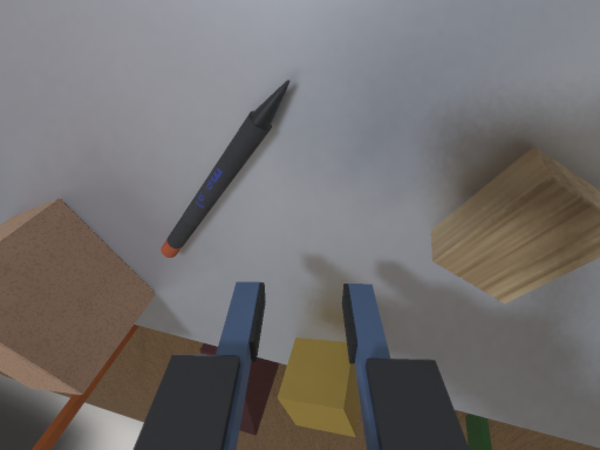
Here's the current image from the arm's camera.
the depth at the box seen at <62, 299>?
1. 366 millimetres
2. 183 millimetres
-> 2.
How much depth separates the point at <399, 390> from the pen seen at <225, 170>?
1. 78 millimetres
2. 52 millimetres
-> 2.
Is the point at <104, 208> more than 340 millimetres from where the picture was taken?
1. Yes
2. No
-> 2.
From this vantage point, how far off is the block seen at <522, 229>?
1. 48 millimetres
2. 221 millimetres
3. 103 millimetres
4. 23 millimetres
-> 3.
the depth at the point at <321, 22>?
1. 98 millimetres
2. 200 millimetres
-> 1.
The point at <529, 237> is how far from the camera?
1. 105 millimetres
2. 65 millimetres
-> 1.
